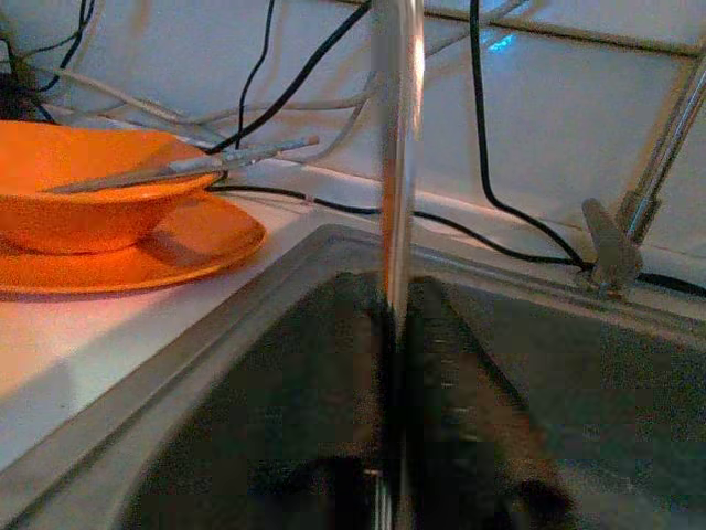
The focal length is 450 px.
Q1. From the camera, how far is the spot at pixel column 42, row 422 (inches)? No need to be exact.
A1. Approximately 7 inches.

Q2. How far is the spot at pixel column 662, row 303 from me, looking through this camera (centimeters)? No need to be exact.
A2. Approximately 38 centimeters.

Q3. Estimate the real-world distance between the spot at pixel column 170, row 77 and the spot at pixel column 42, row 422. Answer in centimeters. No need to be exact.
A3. Approximately 40 centimeters.

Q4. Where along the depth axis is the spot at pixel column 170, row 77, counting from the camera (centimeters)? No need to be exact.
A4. Approximately 47 centimeters.

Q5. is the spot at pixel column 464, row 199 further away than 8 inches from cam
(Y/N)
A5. Y.

